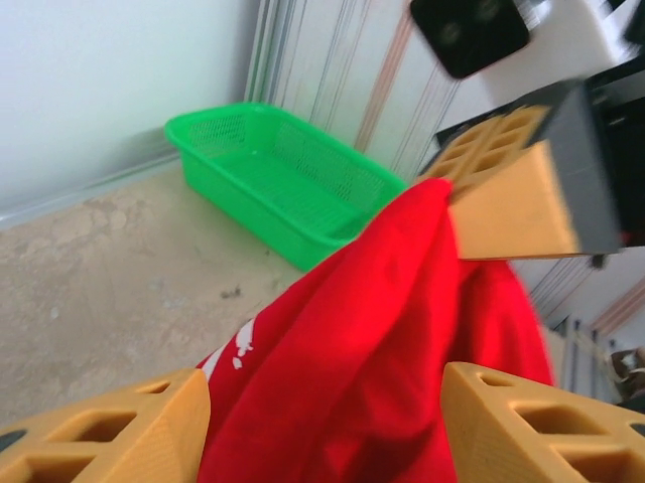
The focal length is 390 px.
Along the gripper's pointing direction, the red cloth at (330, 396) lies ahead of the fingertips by 0.6 centimetres.
